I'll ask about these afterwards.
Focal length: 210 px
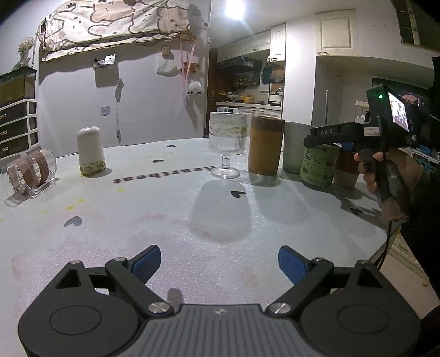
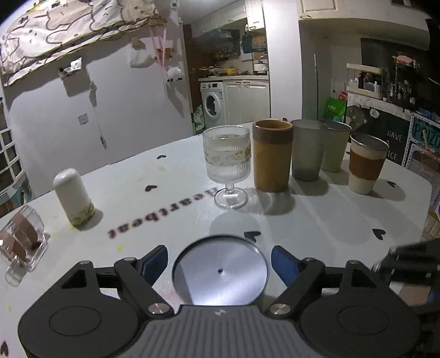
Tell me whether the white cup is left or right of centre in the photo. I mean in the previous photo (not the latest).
Right.
